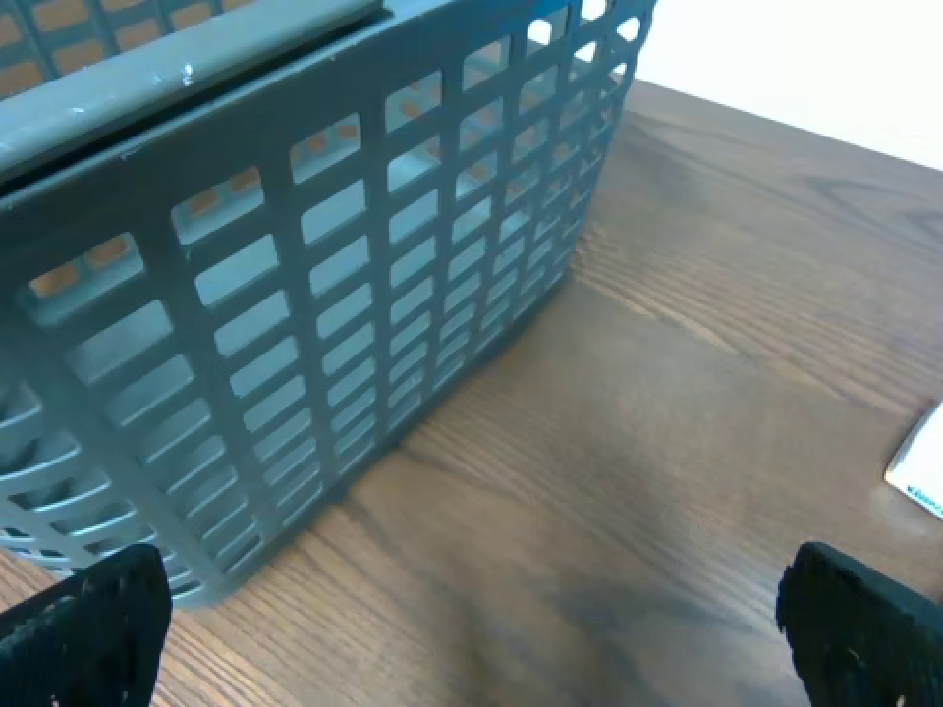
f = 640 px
Operator: To point the jaws dead-on at the grey plastic lattice basket at (193, 262), how much should they move horizontally and vertically in the gripper's own frame?
(A) right: 7.1cm / up: 2.1cm
(B) left: 7.1cm / down: 2.1cm
(C) left: 7.1cm / up: 2.1cm
(D) right: 7.1cm / down: 2.1cm
Robot: C
Operator: Give the along-axis distance from the fingertip plane to the grey plastic lattice basket at (193, 262).
(A) 5.7cm
(B) 13.4cm
(C) 8.7cm
Robot: C
